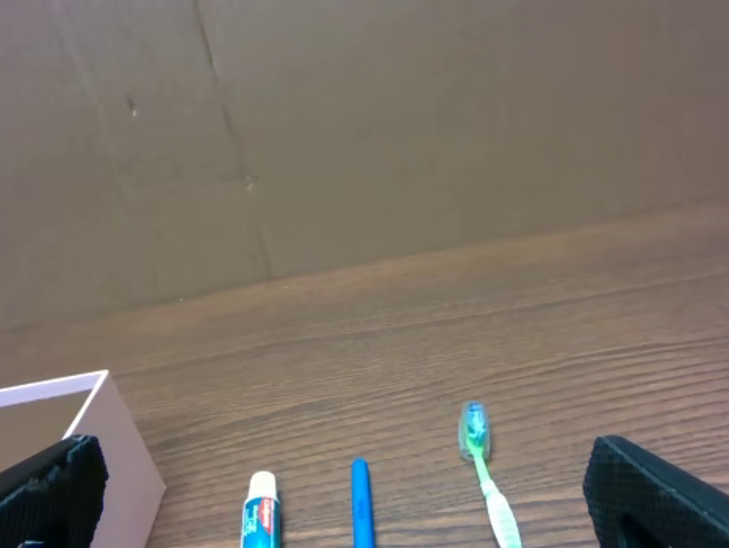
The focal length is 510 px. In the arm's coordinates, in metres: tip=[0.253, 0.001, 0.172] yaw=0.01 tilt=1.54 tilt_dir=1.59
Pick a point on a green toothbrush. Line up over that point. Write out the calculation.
Green toothbrush: at (490, 486)
Where the gripper would land: below the image
Gap right in the image: about 0.053 m
Gap up in the image: about 0.140 m
Image right, in the arm's axes = (cos(yaw), sin(yaw)) = (cos(0.01), sin(0.01)) = (1.000, 0.010)
Image up, in the arm's axes = (-sin(yaw), cos(yaw)) = (-0.010, 1.000)
Move = gap right * image right + gap up * image up = 0.053 * (1.000, 0.010) + 0.140 * (-0.010, 1.000) = (0.052, 0.141) m
Target = tip + move = (0.253, 0.001) + (0.052, 0.141) = (0.305, 0.142) m
Length of the move = sqrt(0.052^2 + 0.141^2) = 0.150 m
Lined up to begin with (within 0.02 m)? 0.150 >= 0.02, so no
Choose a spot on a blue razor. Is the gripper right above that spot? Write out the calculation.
Blue razor: at (362, 504)
Where the gripper would land: below the image
Gap right in the image: about -0.022 m
Gap up in the image: about 0.136 m
Image right, in the arm's axes = (cos(yaw), sin(yaw)) = (cos(0.01), sin(0.01)) = (1.000, 0.010)
Image up, in the arm's axes = (-sin(yaw), cos(yaw)) = (-0.010, 1.000)
Move = gap right * image right + gap up * image up = -0.022 * (1.000, 0.010) + 0.136 * (-0.010, 1.000) = (-0.023, 0.136) m
Target = tip + move = (0.253, 0.001) + (-0.023, 0.136) = (0.230, 0.137) m
Length of the move = sqrt((-0.023)^2 + 0.136^2) = 0.138 m
Lined up (within 0.02 m)? 0.138 >= 0.02, so no
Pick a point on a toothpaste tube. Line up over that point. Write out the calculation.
Toothpaste tube: at (260, 517)
Where the gripper would land: below the image
Gap right in the image: about -0.080 m
Gap up in the image: about 0.131 m
Image right, in the arm's axes = (cos(yaw), sin(yaw)) = (cos(0.01), sin(0.01)) = (1.000, 0.010)
Image up, in the arm's axes = (-sin(yaw), cos(yaw)) = (-0.010, 1.000)
Move = gap right * image right + gap up * image up = -0.080 * (1.000, 0.010) + 0.131 * (-0.010, 1.000) = (-0.081, 0.130) m
Target = tip + move = (0.253, 0.001) + (-0.081, 0.130) = (0.172, 0.131) m
Length of the move = sqrt((-0.081)^2 + 0.130^2) = 0.153 m
Lined up to begin with (within 0.02 m)? 0.153 >= 0.02, so no
